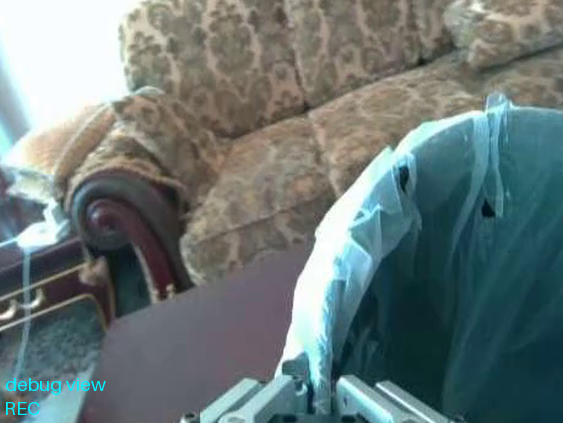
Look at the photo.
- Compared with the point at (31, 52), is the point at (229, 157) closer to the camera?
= Yes
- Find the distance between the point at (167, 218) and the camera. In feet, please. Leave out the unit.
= 4.4
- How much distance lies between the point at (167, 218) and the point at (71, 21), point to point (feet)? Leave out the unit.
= 3.6
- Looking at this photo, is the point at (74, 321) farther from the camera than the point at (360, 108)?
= Yes
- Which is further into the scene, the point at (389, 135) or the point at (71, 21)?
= point at (71, 21)
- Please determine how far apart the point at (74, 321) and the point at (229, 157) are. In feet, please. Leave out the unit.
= 3.1
